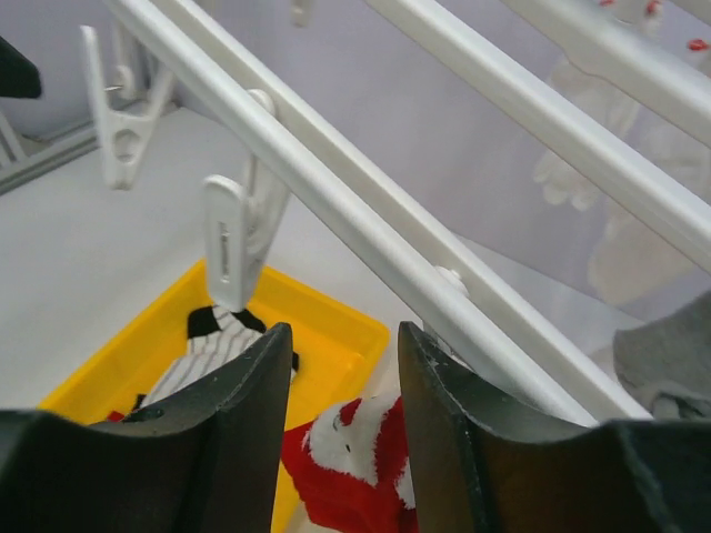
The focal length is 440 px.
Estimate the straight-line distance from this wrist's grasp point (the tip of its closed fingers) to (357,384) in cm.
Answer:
31.8

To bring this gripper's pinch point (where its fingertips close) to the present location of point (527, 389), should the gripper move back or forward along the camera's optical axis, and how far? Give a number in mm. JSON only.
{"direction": "back", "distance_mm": 44}

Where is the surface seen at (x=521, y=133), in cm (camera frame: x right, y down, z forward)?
(22.4, -18.4, 58.3)

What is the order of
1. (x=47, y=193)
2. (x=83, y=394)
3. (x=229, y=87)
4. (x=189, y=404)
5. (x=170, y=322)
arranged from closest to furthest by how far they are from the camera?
1. (x=189, y=404)
2. (x=229, y=87)
3. (x=83, y=394)
4. (x=170, y=322)
5. (x=47, y=193)

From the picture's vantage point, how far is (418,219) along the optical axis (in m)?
0.125

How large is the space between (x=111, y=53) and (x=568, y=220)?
812mm

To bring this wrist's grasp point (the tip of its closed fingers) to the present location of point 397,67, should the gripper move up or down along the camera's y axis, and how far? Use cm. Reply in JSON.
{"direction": "up", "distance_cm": 30.6}

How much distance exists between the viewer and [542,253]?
67.8 cm

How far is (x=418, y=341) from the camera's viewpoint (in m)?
0.120

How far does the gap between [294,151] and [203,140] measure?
75.6 centimetres

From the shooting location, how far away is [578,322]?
25.01 inches

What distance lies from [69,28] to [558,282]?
87.3cm

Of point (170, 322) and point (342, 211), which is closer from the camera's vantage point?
point (342, 211)

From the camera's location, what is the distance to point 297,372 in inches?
19.95

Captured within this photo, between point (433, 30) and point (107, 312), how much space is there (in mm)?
528

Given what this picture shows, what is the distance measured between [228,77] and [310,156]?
0.037 metres

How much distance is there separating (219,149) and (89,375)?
1.621 feet

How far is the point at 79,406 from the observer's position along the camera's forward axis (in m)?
0.418

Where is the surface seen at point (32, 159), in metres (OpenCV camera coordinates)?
(-0.498, -0.171, 0.663)

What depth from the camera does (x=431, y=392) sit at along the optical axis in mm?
89

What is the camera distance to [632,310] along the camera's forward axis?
0.657 m

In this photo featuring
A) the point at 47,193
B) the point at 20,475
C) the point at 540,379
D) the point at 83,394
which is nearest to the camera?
the point at 20,475

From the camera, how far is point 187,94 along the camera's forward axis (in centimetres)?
84.8

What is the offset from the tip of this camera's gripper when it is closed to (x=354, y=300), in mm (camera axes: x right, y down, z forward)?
(3, 21, 453)

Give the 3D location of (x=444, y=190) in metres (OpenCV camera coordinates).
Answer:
(0.143, -0.127, 0.694)

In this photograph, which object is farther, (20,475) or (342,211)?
(342,211)

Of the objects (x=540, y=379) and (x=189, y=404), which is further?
(x=540, y=379)
